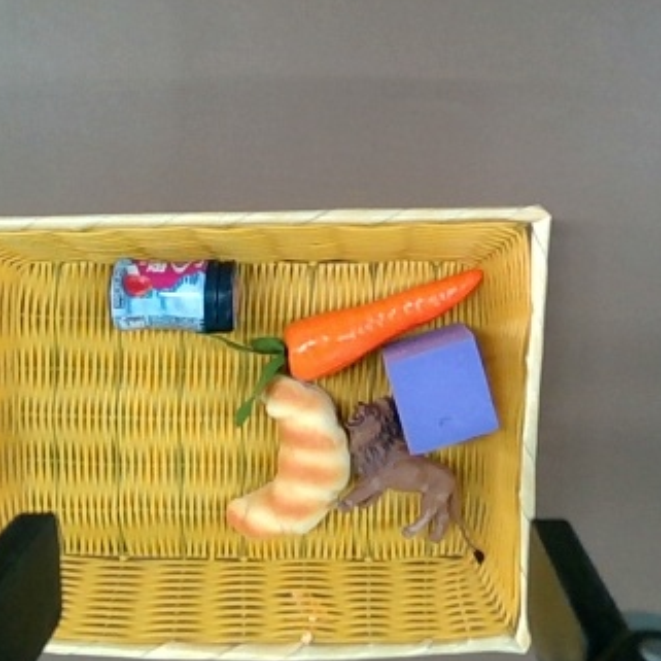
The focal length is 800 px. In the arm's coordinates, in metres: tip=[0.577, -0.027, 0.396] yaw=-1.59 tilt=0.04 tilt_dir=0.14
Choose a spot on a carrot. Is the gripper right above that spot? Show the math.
Carrot: pixel (381, 326)
Where the gripper would land: (337, 287)
Error right in the picture ≈ 0.029 m
Error up in the picture ≈ -0.023 m
Picture right, in the arm's axes = (cos(yaw), sin(yaw)) = (cos(-1.59), sin(-1.59)) = (-0.019, -1.000)
Picture up, in the arm's axes = (-sin(yaw), cos(yaw)) = (1.000, -0.019)
Move = error right · picture right + error up · picture up = 0.029 · (-0.019, -1.000) + (-0.023) · (1.000, -0.019) = (-0.024, -0.029) m
New position = tip + move = (0.577, -0.027) + (-0.024, -0.029) = (0.553, -0.056) m
Length of the move = √((-0.024)² + (-0.029)²) = 0.038 m
Lined up (within 0.02 m)? 0.038 ≥ 0.02, so no
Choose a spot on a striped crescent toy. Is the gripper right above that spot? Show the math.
Striped crescent toy: pixel (293, 466)
Where the gripper would land: (337, 287)
Error right in the picture ≈ -0.031 m
Error up in the picture ≈ -0.119 m
Picture right, in the arm's axes = (cos(yaw), sin(yaw)) = (cos(-1.59), sin(-1.59)) = (-0.019, -1.000)
Picture up, in the arm's axes = (-sin(yaw), cos(yaw)) = (1.000, -0.019)
Move = error right · picture right + error up · picture up = -0.031 · (-0.019, -1.000) + (-0.119) · (1.000, -0.019) = (-0.118, 0.033) m
New position = tip + move = (0.577, -0.027) + (-0.118, 0.033) = (0.459, 0.006) m
Length of the move = √((-0.118)² + 0.033²) = 0.123 m
Lined up (within 0.02 m)? 0.123 ≥ 0.02, so no
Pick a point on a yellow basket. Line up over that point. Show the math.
Yellow basket: pixel (235, 635)
Where the gripper would land: (337, 287)
Error right in the picture ≈ -0.070 m
Error up in the picture ≈ -0.224 m
Picture right, in the arm's axes = (cos(yaw), sin(yaw)) = (cos(-1.59), sin(-1.59)) = (-0.019, -1.000)
Picture up, in the arm's axes = (-sin(yaw), cos(yaw)) = (1.000, -0.019)
Move = error right · picture right + error up · picture up = -0.070 · (-0.019, -1.000) + (-0.224) · (1.000, -0.019) = (-0.223, 0.074) m
New position = tip + move = (0.577, -0.027) + (-0.223, 0.074) = (0.354, 0.047) m
Length of the move = √((-0.223)² + 0.074²) = 0.235 m
Lined up before moving (within 0.02 m)? 0.235 ≥ 0.02, so no
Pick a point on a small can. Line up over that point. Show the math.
Small can: pixel (169, 297)
Where the gripper would land: (337, 287)
Error right in the picture ≈ -0.106 m
Error up in the picture ≈ 0.001 m
Picture right, in the arm's axes = (cos(yaw), sin(yaw)) = (cos(-1.59), sin(-1.59)) = (-0.019, -1.000)
Picture up, in the arm's axes = (-sin(yaw), cos(yaw)) = (1.000, -0.019)
Move = error right · picture right + error up · picture up = -0.106 · (-0.019, -1.000) + 0.001 · (1.000, -0.019) = (0.003, 0.106) m
New position = tip + move = (0.577, -0.027) + (0.003, 0.106) = (0.580, 0.079) m
Length of the move = √(0.003² + 0.106²) = 0.106 m
Lined up before moving (within 0.02 m)? 0.106 ≥ 0.02, so no
